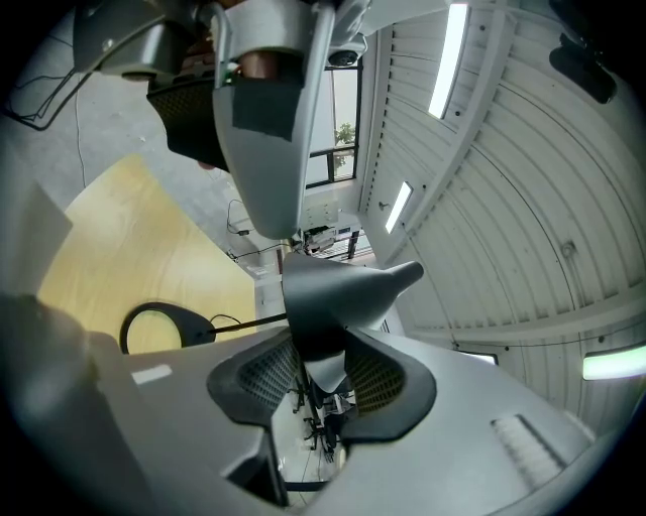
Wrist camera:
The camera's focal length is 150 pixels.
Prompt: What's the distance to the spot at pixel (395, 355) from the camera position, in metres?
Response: 0.062 meters

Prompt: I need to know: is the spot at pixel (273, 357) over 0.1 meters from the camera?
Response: No

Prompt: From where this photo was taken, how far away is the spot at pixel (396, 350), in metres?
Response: 0.065 meters

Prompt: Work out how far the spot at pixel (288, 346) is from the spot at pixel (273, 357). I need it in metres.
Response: 0.013 meters

